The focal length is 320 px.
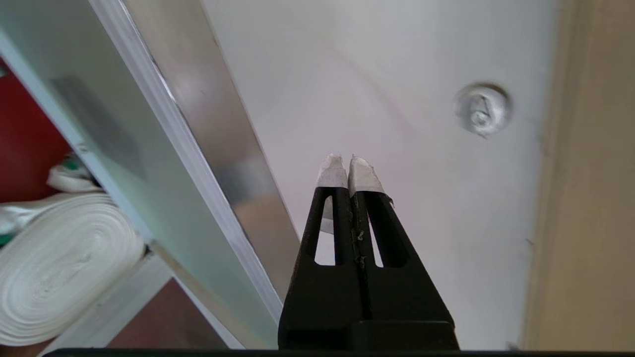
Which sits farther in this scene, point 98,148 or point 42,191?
point 42,191

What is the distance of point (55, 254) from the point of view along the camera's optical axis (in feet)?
1.728

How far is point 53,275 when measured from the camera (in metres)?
0.529

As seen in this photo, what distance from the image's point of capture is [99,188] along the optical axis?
0.579 meters

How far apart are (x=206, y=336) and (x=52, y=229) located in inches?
16.20

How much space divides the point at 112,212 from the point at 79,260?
0.314 feet

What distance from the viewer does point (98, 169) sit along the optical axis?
1.777 ft

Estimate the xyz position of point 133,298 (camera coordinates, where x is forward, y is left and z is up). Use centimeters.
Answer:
(60.5, 35.2, -22.5)

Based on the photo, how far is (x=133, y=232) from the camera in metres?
0.600

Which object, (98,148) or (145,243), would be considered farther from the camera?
(145,243)

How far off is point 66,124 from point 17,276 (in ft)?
0.819

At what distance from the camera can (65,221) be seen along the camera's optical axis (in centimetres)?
53.2

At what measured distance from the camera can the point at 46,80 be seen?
0.463 meters

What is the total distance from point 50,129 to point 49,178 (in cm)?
9.6

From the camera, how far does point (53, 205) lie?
0.526m

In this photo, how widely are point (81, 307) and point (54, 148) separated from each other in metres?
0.316

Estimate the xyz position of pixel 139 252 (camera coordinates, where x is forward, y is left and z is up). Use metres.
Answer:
(0.619, 0.347, -0.140)

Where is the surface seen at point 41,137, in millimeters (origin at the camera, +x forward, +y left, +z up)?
(612, 534, 82)

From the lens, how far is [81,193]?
1.842 ft

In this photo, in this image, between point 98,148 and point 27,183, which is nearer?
point 98,148

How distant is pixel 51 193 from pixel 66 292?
20.8 cm
